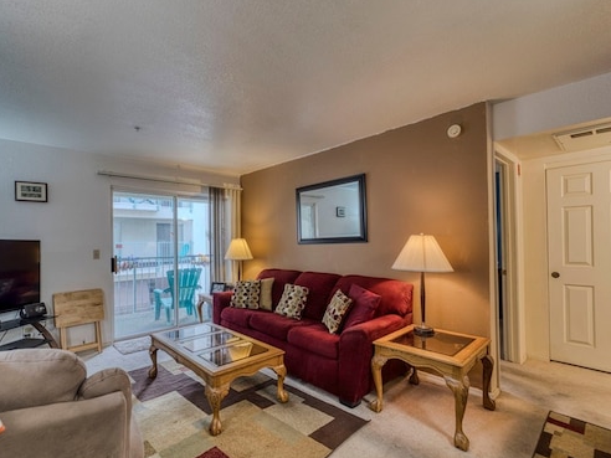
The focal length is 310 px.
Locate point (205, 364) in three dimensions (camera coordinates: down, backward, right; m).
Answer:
(0.94, -2.05, -0.70)

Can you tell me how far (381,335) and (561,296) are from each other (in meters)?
1.99

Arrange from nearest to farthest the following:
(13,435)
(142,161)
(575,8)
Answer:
(13,435)
(575,8)
(142,161)

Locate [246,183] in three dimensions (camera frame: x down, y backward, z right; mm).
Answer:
(-717, -4868, -967)

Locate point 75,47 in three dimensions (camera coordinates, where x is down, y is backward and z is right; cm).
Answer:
(-100, -162, -128)

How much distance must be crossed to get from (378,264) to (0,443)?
2979mm

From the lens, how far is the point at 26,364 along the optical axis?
0.85m

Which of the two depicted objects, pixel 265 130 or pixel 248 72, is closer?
pixel 248 72

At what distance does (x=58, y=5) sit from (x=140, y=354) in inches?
124

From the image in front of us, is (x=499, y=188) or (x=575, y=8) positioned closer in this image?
(x=575, y=8)

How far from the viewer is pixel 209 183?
4593mm

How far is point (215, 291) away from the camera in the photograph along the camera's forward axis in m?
4.24

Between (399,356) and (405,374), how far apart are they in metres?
0.83

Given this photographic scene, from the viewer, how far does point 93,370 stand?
277cm

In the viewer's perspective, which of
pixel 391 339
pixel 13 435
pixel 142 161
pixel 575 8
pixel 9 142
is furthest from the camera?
pixel 142 161

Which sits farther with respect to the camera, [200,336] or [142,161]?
[142,161]

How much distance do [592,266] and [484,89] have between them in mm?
1978

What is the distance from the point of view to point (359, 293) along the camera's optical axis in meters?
2.84

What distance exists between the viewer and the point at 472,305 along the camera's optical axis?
8.69ft

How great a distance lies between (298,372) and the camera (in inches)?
105

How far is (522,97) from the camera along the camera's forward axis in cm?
258

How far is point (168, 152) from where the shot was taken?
360cm

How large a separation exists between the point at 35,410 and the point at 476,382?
113 inches
